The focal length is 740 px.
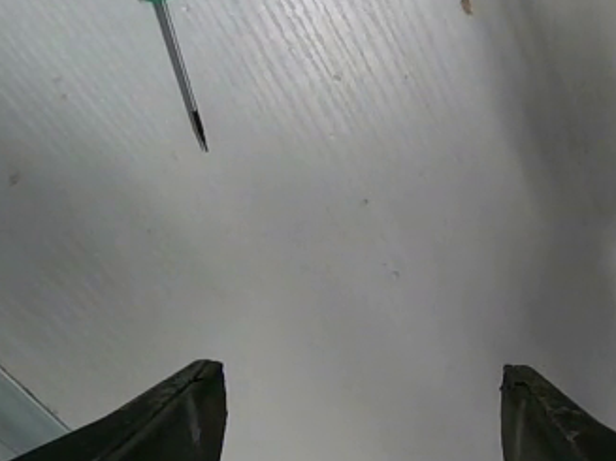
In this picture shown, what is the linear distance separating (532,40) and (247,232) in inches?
5.12

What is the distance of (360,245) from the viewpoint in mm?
286

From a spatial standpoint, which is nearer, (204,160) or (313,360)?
(204,160)

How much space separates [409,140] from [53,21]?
0.125 meters

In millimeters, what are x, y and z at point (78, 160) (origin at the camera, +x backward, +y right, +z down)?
(-248, -73, -22)

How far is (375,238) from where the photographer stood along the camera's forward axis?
0.287 meters

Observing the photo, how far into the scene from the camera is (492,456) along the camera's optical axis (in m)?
0.341

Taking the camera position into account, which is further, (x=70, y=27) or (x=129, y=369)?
(x=129, y=369)

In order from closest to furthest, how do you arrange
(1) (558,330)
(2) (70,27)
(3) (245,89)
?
(2) (70,27) < (3) (245,89) < (1) (558,330)

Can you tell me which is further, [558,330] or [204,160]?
[558,330]

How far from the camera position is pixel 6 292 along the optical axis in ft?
0.833

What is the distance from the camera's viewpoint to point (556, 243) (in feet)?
1.030

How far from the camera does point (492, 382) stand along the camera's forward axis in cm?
32.7

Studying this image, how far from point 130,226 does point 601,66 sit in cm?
19.3

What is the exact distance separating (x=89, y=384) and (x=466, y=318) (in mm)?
153

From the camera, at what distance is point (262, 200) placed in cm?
27.0

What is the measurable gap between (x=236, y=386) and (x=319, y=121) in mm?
107

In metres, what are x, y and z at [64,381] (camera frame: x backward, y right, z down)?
(-0.268, -0.086, 0.054)

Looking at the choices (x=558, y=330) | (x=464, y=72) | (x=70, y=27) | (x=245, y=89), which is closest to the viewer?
(x=70, y=27)

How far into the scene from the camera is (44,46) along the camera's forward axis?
23.5cm

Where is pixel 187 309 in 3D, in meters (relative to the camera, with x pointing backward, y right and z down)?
(-0.274, -0.043, 0.029)

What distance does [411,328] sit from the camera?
30.5 centimetres
